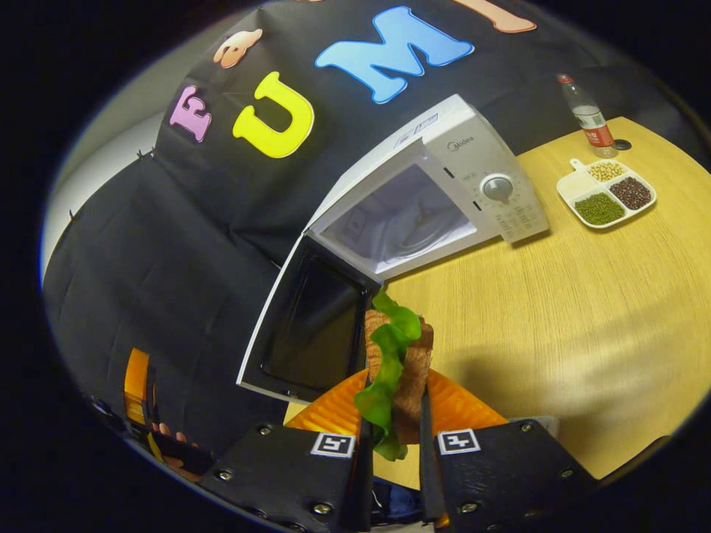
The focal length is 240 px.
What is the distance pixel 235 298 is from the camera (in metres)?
1.286

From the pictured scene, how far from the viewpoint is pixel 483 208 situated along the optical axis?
0.931 feet

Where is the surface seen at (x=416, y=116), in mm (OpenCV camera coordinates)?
(137, -438, 481)

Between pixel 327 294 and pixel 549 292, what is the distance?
349 millimetres

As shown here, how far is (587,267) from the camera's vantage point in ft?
0.646

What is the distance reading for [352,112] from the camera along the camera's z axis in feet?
1.706

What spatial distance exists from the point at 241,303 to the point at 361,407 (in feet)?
4.527

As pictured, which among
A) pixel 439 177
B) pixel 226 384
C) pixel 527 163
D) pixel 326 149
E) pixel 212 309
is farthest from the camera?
pixel 212 309

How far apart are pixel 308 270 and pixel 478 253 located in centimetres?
29.8

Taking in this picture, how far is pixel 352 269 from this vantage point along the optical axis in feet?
1.605

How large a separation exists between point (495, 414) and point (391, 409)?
50mm

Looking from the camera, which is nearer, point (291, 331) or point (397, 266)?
point (291, 331)

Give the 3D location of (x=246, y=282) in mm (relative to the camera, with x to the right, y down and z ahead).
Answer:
(-649, 102, 1308)

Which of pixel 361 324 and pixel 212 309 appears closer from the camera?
pixel 361 324

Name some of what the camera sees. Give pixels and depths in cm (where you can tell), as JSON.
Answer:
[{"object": "white box-shaped microwave oven", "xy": [468, 175], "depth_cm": 25.2}, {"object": "red label", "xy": [597, 135]}]

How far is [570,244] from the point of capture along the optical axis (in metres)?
0.235

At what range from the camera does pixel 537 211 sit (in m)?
0.258

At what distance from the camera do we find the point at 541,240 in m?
0.281
